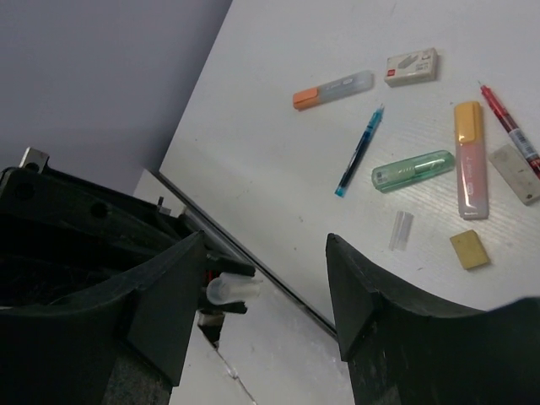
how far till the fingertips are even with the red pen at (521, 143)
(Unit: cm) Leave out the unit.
15.1
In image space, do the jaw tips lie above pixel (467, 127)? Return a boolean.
False
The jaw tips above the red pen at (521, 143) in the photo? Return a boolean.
False
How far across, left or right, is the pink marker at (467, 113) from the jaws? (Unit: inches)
right: 7.6
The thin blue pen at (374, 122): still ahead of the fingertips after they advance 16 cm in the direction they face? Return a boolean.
True
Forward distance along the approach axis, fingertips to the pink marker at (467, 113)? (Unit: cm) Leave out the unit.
19.5
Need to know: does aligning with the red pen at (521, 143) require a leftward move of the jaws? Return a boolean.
False
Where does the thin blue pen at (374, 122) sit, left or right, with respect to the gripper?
right
